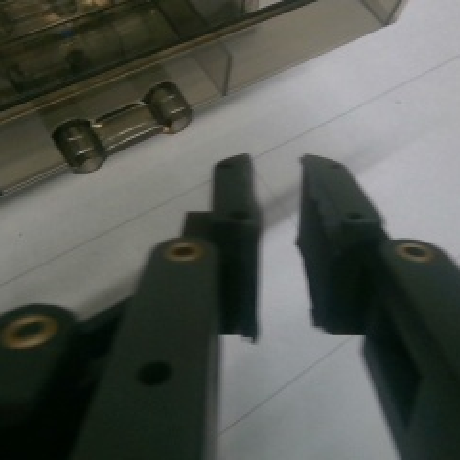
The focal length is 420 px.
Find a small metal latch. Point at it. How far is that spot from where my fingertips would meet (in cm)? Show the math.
Where the fingertips would meet: at (267, 212), depth ~ 10.8 cm
Small metal latch: at (89, 138), depth ~ 10.2 cm
Ahead = object depth - fingertip depth = 10.2 - 10.8 = -0.6 cm
Right of the fingertips ~ -4.4 cm
Down from the fingertips ~ -1.8 cm
Total distance = sqrt(ahead**2 + right**2 + down**2) = sqrt((-0.6)**2 + (-4.4)**2 + (-1.8)**2) = 4.8 cm
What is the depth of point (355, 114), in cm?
21.9
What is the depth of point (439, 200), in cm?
20.3
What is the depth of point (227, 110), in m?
0.212
